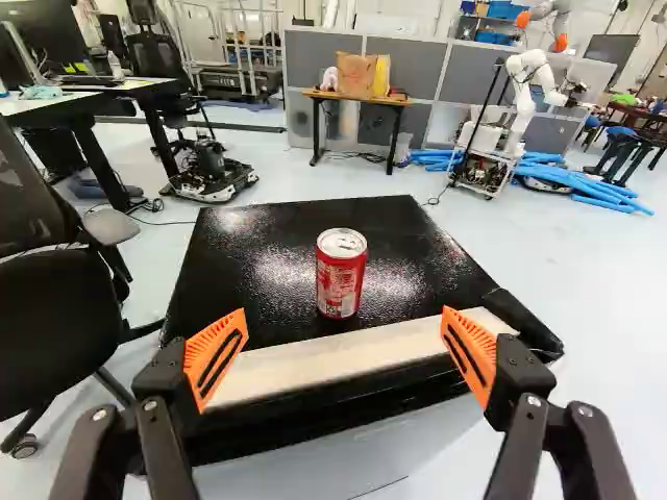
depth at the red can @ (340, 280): 27 cm
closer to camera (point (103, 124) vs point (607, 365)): Point (607, 365)
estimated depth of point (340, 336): 30 cm
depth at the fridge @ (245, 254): 40 cm
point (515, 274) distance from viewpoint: 167 cm
